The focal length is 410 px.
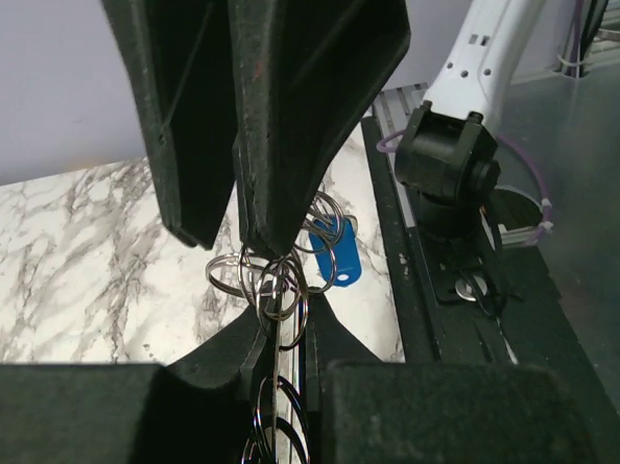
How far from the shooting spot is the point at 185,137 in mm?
103

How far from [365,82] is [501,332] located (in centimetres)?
33.3

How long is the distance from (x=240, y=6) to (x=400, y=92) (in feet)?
2.094

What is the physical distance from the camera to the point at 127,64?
97 millimetres

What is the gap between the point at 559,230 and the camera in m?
0.434

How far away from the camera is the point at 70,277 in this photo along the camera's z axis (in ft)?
1.792

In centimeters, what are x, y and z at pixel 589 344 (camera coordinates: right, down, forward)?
(24.5, 9.9, 35.1)

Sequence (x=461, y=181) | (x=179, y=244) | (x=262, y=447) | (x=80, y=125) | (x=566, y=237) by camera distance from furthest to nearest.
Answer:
(x=80, y=125), (x=179, y=244), (x=566, y=237), (x=461, y=181), (x=262, y=447)

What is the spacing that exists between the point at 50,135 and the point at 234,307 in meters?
0.510

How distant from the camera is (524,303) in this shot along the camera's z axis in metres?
0.387

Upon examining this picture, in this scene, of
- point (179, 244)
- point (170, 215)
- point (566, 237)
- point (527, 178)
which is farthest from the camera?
point (179, 244)

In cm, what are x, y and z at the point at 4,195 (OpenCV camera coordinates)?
(-54.3, -6.5, 72.6)

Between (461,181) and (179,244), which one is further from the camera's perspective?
(179,244)

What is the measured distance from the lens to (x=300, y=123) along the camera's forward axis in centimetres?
9.7

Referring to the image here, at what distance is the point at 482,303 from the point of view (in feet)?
1.287

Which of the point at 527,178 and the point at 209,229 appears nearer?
the point at 209,229

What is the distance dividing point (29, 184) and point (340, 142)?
0.805 meters

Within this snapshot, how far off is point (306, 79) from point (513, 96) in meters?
0.613

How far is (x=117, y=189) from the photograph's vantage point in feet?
2.174

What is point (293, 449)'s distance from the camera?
1.121 feet

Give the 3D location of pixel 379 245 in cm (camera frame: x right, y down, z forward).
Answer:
(8.1, 1.6, 47.5)

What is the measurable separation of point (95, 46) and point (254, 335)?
664 millimetres

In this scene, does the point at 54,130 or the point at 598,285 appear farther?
the point at 54,130
